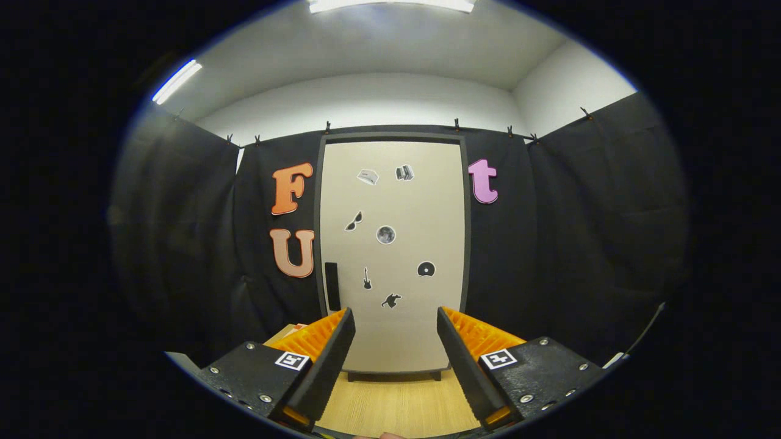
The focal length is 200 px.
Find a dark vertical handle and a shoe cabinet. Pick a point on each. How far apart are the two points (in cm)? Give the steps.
Dark vertical handle: at (332, 287), depth ≈ 43.9 cm
Shoe cabinet: at (390, 256), depth ≈ 45.3 cm
Offset across the image ≈ 16.4 cm
Depth offset = 45.3 − 43.9 = 1.4 cm
Straight-line distance = √(offset across the image² + depth offset²) = √(16.4² + 1.4²) = 16.5 cm
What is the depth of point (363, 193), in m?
0.447
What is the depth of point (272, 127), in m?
1.148
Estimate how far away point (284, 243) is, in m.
0.989
